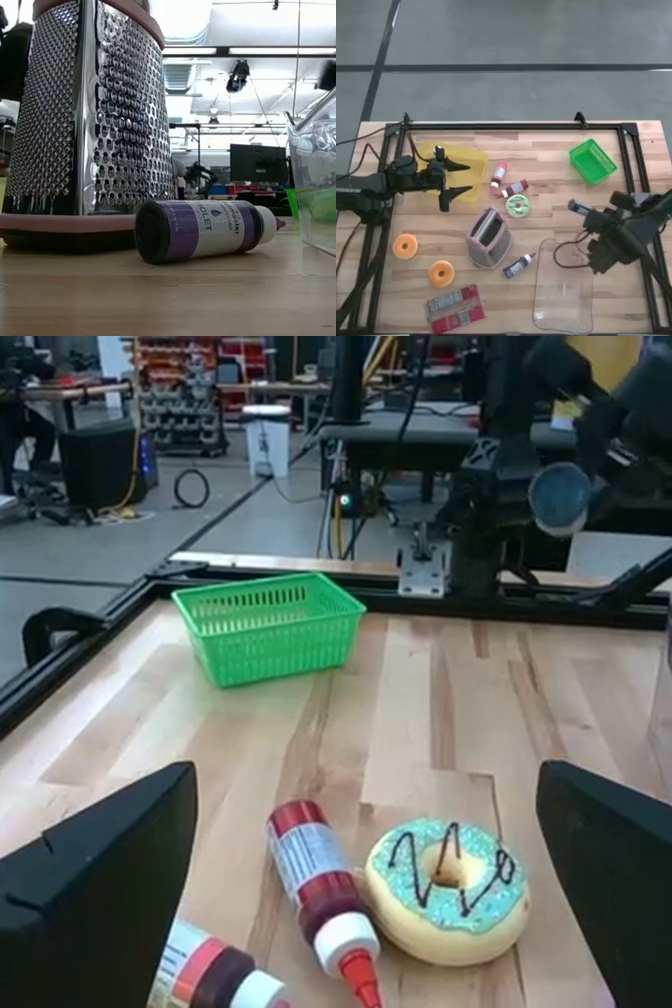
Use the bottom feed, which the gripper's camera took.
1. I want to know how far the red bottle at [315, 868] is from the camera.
Around 29.6 centimetres.
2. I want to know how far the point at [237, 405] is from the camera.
Around 557.2 centimetres.
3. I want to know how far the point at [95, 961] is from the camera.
Around 6.7 centimetres.
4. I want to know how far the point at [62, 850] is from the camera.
Around 6.9 centimetres.
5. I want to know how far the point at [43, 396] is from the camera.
Around 382.1 centimetres.
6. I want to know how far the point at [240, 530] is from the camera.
Around 399.9 centimetres.
